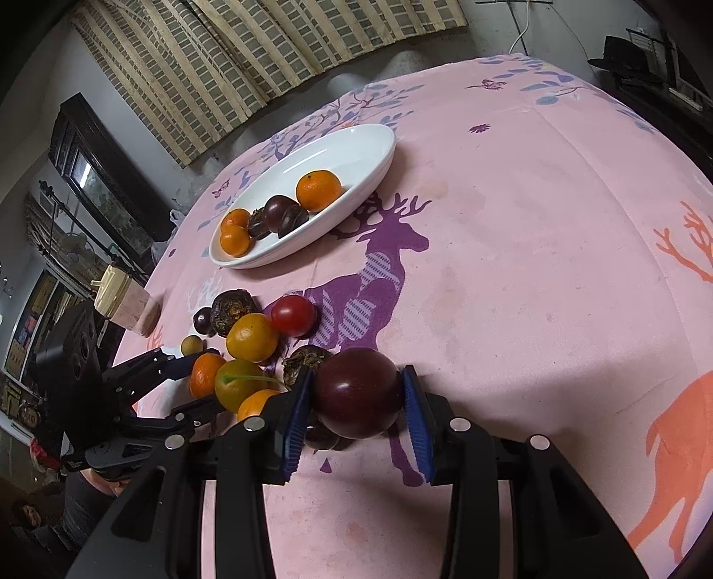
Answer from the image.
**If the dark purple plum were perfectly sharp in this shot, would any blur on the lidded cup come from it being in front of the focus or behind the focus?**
behind the focus

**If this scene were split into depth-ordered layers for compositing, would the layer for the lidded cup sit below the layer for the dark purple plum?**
yes

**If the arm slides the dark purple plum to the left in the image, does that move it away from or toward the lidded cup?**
toward

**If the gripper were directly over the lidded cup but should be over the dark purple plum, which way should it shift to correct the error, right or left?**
right

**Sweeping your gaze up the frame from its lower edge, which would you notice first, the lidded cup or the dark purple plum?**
the dark purple plum

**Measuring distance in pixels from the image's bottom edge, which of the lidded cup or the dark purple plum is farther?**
the lidded cup

